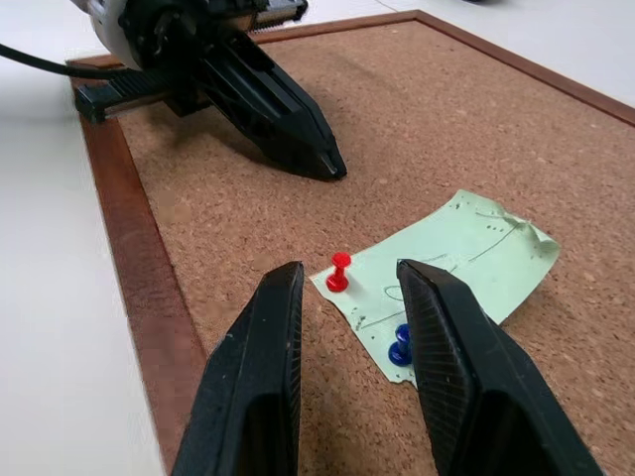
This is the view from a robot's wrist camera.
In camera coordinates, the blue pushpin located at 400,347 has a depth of 11.5 cm.
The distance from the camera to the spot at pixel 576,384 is 11.3 cm.
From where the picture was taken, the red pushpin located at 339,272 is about 12.9 cm away.
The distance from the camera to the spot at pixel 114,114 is 16.7 cm.
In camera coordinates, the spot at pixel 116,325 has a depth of 12.3 cm.
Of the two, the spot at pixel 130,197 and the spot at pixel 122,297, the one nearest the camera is the spot at pixel 122,297.
